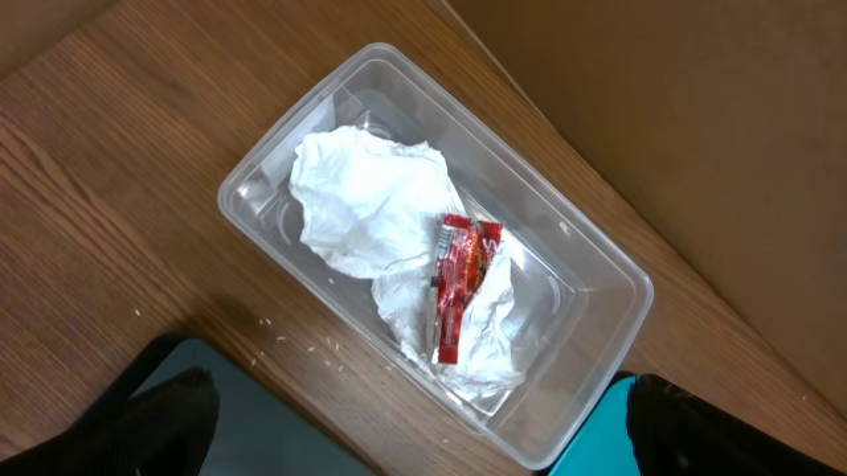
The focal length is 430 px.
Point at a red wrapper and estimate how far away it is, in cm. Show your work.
Pixel: (469, 238)
Edges: (444, 362), (472, 221)
Apparent size = sqrt((472 - 444)**2 + (362 - 221)**2) = 144 px
Real size ~ 13.2 cm
Distance = focal length * real size / apparent size = 430 * 13.2 / 144 = 39.4 cm
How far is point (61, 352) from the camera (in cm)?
35.1
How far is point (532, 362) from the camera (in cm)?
43.4
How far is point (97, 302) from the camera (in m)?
0.36
